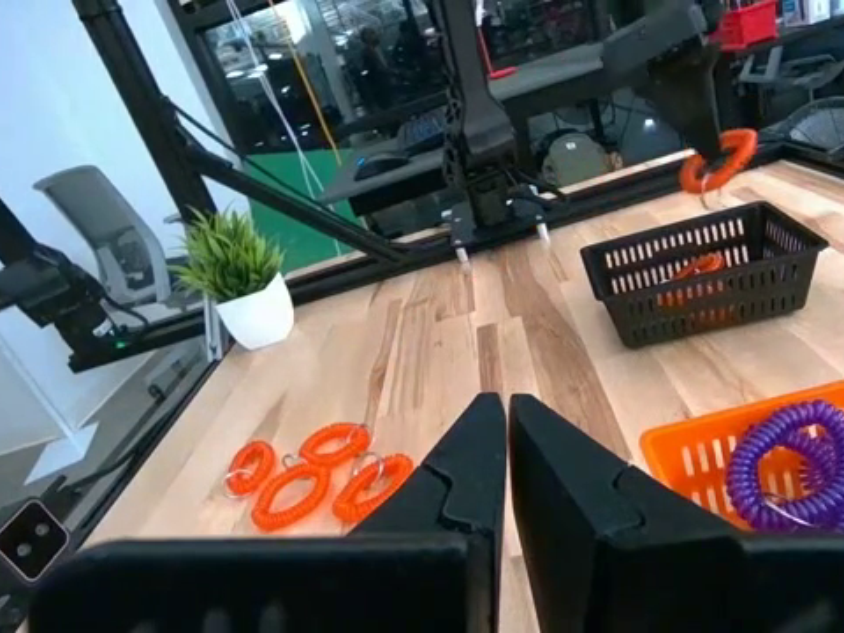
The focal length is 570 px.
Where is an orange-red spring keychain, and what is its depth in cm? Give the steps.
Position in the image: (345, 509)
Edge pixels: (347, 522), (394, 456)
Apparent size = sqrt((394 - 347)^2 + (522 - 456)^2) = 81 px
Actual size ≈ 5.4 cm
Distance from the camera = focal length * actual size / apparent size = 570 * 5.4 / 81 = 38.0 cm
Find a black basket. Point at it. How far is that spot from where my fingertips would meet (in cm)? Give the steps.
Where the fingertips would meet: at (514, 414), depth ≈ 10.9 cm
Black basket: at (662, 308), depth ≈ 41.1 cm
Ahead = object depth - fingertip depth = 41.1 - 10.9 = 30.2 cm
Right of the fingertips ≈ 13.6 cm
Down from the fingertips ≈ -2.5 cm
Straight-line distance = sqrt(ahead^2 + right^2 + down^2) = sqrt(30.2^2 + 13.6^2 + (-2.5)^2) = 33.2 cm
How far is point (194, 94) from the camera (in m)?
3.633
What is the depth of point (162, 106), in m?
0.688
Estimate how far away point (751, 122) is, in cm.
353.9
